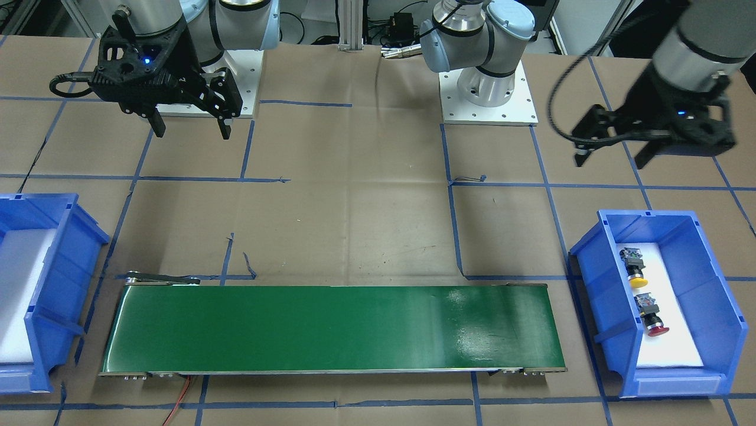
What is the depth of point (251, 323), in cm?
73.2
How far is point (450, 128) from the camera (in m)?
1.08
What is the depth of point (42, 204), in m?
0.77
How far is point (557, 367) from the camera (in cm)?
72.0
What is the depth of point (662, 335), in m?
0.78
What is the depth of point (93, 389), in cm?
72.3
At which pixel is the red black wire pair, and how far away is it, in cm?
(188, 379), 73.3 cm
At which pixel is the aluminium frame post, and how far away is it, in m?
(350, 12), 1.089 m
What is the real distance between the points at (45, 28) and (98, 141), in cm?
208.3
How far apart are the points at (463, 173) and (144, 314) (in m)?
0.73
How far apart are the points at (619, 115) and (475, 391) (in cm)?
52.5
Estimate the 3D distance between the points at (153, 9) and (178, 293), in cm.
50.2
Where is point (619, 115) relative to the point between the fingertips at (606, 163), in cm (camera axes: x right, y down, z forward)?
-3.2, -5.0, -8.7
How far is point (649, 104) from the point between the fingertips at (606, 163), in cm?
14.1
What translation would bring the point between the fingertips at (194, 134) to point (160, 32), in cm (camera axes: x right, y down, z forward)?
3.3, -7.7, -15.3
